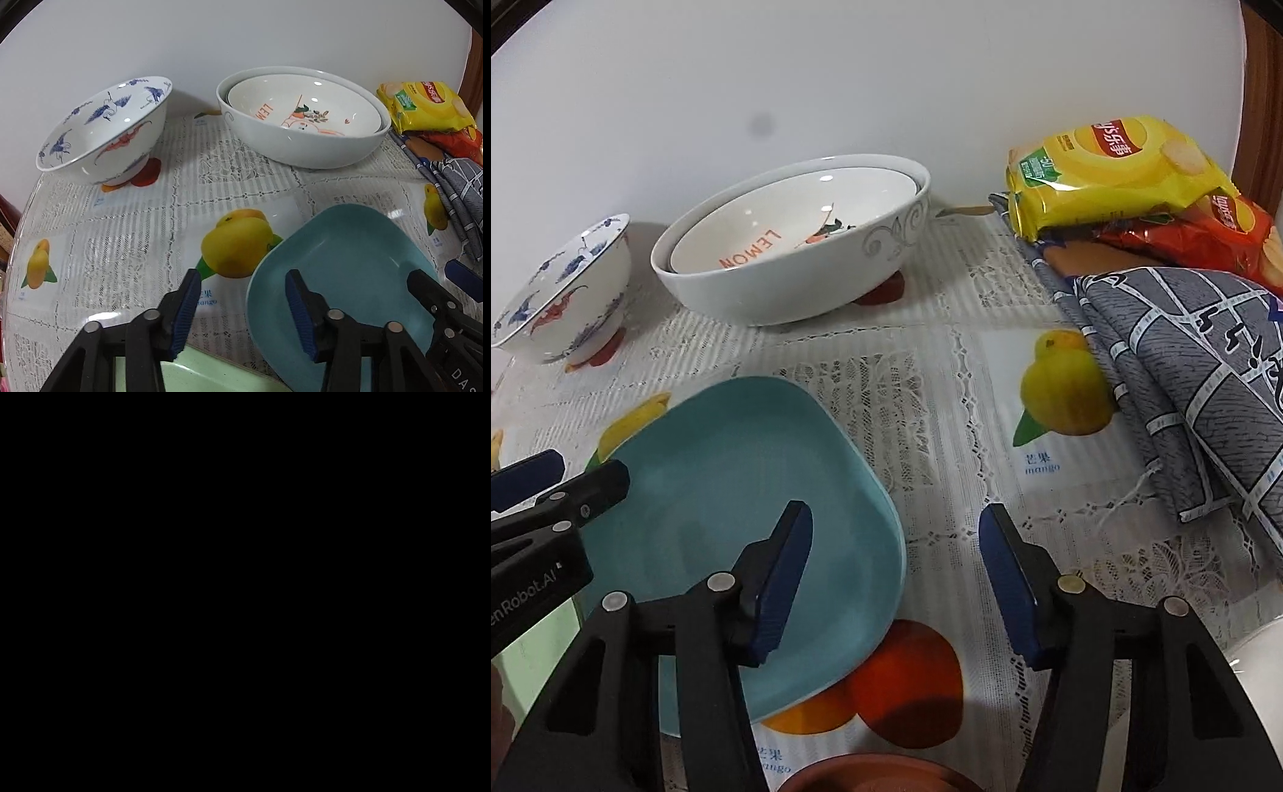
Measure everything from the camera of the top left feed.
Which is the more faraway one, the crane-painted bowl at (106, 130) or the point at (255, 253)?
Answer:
the crane-painted bowl at (106, 130)
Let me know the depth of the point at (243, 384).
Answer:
3.2 in
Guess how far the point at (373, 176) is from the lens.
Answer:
8.2 in
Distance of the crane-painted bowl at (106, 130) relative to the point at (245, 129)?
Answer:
8.5 in
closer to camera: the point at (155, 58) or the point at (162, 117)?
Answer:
the point at (162, 117)
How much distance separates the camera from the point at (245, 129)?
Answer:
7.1 in
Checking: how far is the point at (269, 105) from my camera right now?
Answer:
10.8 in
